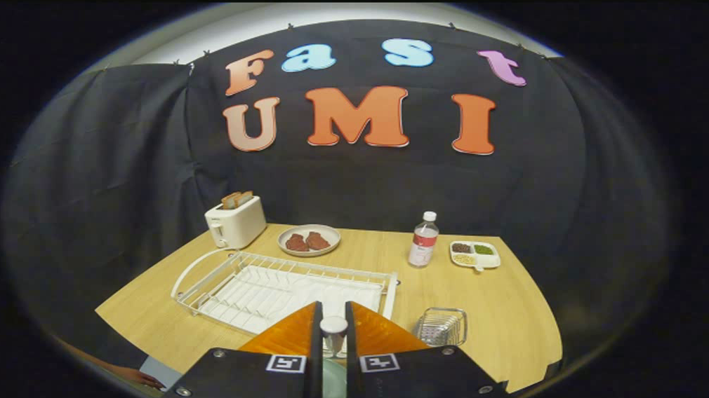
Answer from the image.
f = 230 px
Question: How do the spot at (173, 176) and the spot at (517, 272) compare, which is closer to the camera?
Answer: Closer: the spot at (517, 272)

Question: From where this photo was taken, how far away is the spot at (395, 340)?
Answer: Depth: 8.4 cm.

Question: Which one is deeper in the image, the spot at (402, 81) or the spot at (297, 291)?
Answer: Looks like the spot at (402, 81).

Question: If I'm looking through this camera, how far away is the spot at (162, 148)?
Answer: It's 75.4 cm away.

